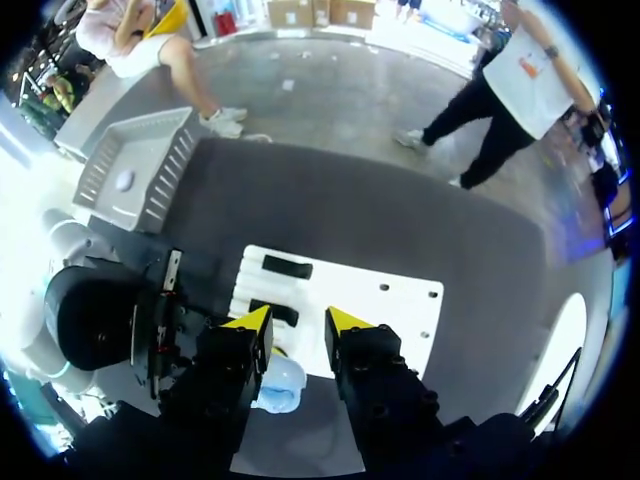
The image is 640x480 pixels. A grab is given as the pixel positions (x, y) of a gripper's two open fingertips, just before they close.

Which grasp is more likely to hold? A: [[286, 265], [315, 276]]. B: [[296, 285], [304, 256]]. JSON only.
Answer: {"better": "B", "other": "finger_hits_object"}

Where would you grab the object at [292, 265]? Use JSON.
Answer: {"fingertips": [[285, 283], [292, 254]]}

